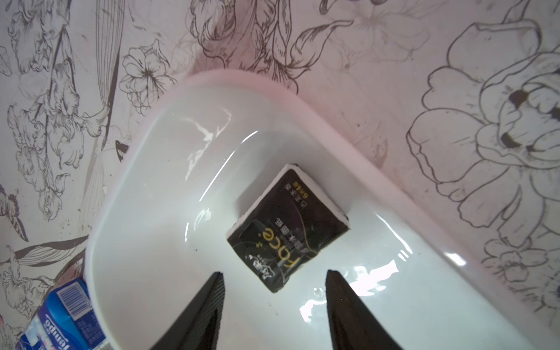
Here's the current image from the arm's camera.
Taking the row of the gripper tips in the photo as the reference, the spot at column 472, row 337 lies below it.
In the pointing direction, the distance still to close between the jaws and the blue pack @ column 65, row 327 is 5.0 centimeters.
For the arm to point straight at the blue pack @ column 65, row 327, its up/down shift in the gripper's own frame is 13.8 centimeters down.
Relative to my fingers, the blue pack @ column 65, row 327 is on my left.
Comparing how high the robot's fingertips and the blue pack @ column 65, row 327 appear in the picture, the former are higher.
